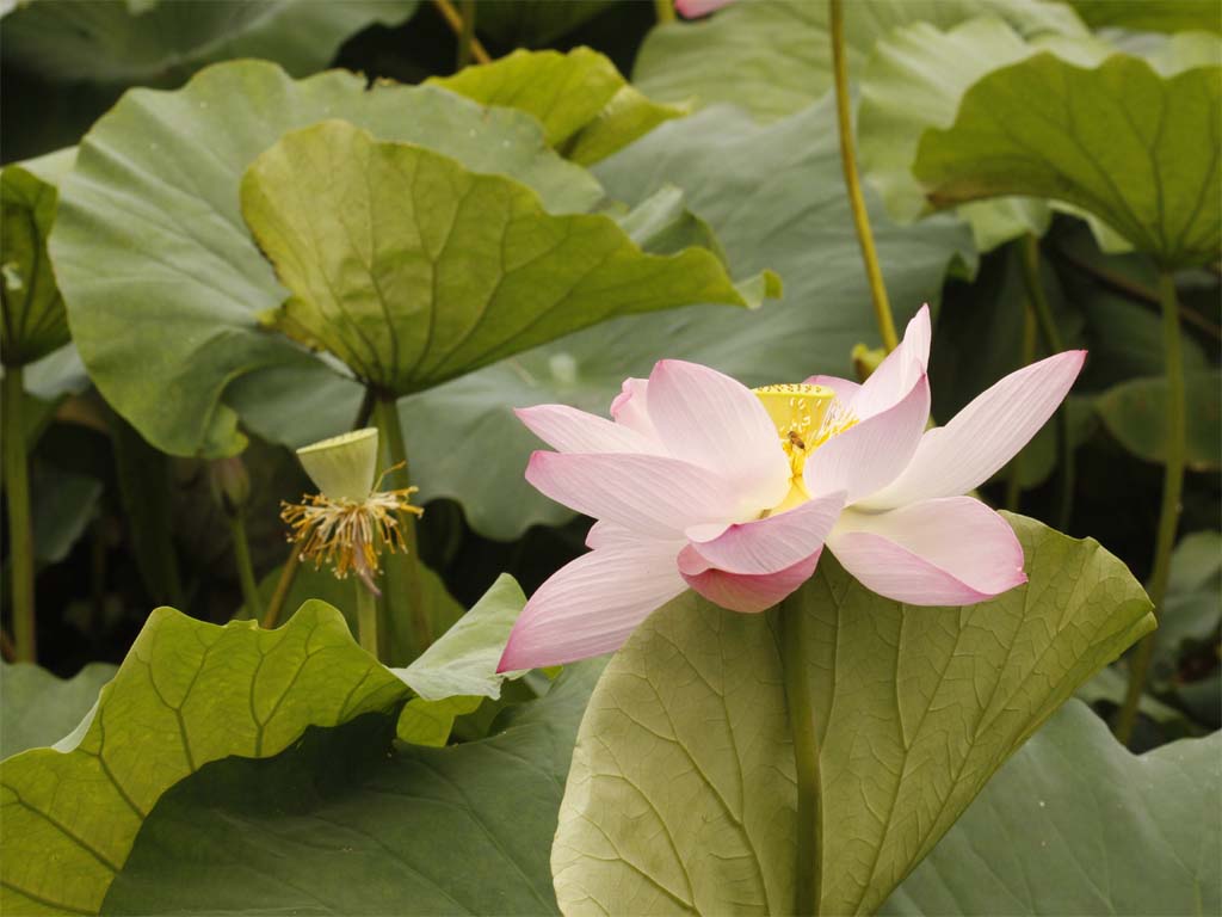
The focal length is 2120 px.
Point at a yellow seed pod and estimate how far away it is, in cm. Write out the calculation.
Position in the image: (796, 406)
Edge pixels: (764, 405), (828, 407)
Size in pixels = √((828 − 764)² + (407 − 405)²) = 64 px
True size ≈ 2.3 cm
Depth = focal length × true size / size in pixels = 2120 × 2.3 / 64 = 76.2 cm
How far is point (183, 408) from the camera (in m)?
1.238
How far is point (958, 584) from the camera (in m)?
0.707
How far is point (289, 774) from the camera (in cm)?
84.4
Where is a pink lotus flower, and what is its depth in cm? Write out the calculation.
Position in the image: (773, 493)
Edge pixels: (535, 596), (1067, 391)
Size in pixels = √((1067 − 535)² + (596 − 391)²) = 570 px
True size ≈ 19.6 cm
Depth = focal length × true size / size in pixels = 2120 × 19.6 / 570 = 72.9 cm
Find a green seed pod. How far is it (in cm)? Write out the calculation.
Position in the image: (343, 465)
Edge pixels: (307, 473), (376, 454)
Size in pixels = √((376 − 307)² + (473 − 454)²) = 72 px
True size ≈ 3.2 cm
Depth = focal length × true size / size in pixels = 2120 × 3.2 / 72 = 94.2 cm
